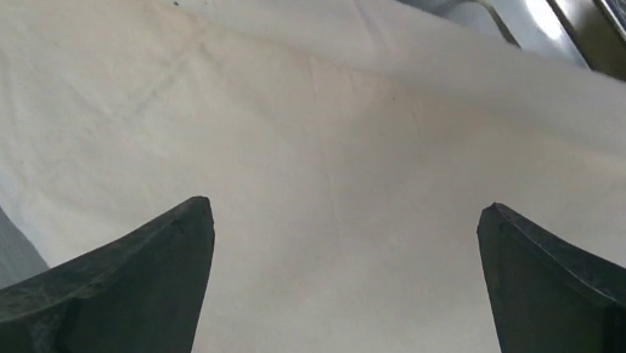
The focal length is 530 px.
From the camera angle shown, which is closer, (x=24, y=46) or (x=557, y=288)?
(x=557, y=288)

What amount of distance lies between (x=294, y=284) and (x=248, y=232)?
3.1cm

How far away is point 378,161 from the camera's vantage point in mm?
227

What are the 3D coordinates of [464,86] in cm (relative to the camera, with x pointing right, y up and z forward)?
(6.2, 3.6, 20.7)

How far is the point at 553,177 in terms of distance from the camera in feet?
0.684

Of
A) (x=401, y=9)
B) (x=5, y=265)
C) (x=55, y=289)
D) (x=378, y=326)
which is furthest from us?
(x=5, y=265)

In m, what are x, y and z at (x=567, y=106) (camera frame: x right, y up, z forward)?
(0.100, 0.028, 0.198)

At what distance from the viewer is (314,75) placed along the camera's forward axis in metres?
0.228

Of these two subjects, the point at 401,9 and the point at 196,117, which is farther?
the point at 196,117

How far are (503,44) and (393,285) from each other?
11.2cm

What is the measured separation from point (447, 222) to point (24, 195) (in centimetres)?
18.3

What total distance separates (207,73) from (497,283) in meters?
0.155

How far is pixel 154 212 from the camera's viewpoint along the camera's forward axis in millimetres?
238

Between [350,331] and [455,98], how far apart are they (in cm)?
11.2

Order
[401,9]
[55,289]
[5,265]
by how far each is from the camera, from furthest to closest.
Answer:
[5,265] → [401,9] → [55,289]

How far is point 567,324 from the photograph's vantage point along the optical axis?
8.7 centimetres

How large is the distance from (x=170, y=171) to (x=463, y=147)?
0.420 ft

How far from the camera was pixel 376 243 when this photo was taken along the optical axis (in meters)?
0.231

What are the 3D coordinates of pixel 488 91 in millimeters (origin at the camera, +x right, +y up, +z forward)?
(71, 34, 205)

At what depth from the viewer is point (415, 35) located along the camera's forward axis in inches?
8.05

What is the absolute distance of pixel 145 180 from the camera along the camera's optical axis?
0.779 feet

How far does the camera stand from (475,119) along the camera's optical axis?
0.706 ft

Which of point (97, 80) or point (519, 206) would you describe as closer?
point (519, 206)
